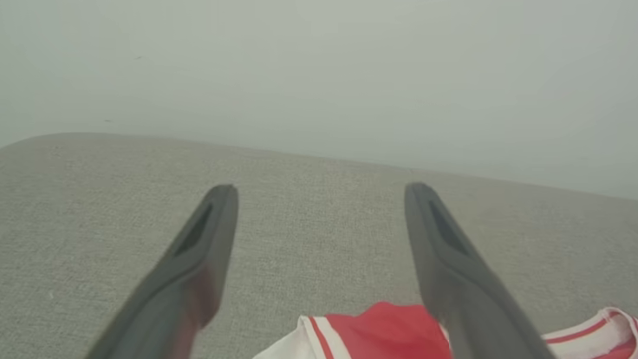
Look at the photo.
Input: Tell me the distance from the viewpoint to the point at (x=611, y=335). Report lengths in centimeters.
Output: Approx. 27.8 cm.
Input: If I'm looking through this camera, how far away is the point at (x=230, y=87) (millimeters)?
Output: Approx. 634 mm.
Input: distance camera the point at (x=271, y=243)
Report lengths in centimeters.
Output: Approx. 34.1 cm.
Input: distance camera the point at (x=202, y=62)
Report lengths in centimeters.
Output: Approx. 61.9 cm.
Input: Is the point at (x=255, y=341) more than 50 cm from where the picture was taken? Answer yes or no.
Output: No.
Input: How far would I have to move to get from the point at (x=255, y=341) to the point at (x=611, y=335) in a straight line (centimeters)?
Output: Approx. 23.8 cm.
